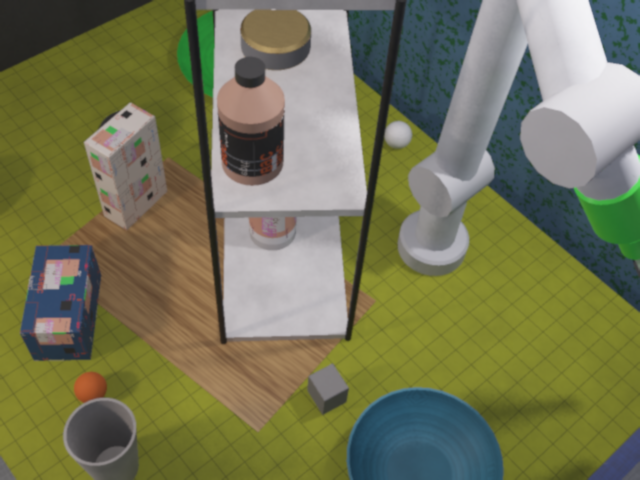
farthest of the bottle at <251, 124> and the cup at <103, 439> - The cup.
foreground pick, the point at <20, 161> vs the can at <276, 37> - The can at <276, 37>.
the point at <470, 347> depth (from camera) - 110.9 cm.
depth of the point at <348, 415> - 104.5 cm.
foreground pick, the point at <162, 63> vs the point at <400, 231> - The point at <400, 231>.
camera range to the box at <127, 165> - 110.6 cm.
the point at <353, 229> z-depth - 121.3 cm.
